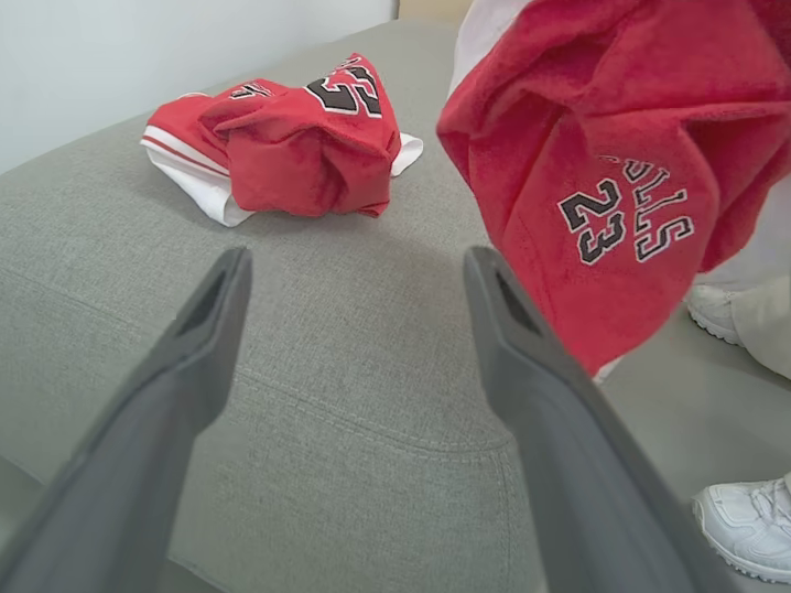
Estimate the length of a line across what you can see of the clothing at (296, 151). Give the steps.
True span ≈ 17.7 cm
Opposite edges: (176, 181), (397, 127)
Span in pixels = √((397 - 176)² + (181 - 127)²) = 228 px
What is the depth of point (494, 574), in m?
0.320
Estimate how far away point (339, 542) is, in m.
0.326
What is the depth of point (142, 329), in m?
0.360
